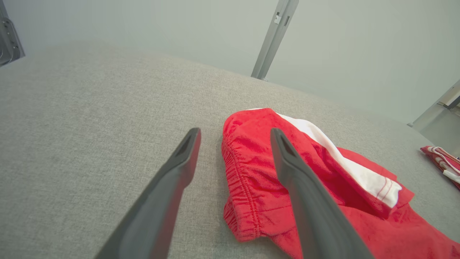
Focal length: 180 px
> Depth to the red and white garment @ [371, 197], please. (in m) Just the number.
0.180
